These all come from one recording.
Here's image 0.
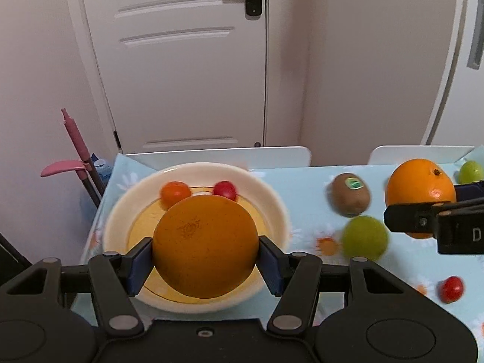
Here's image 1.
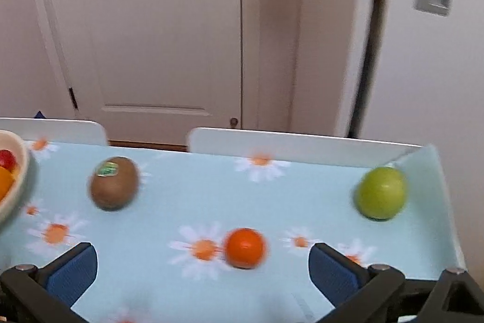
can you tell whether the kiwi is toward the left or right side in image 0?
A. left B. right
B. right
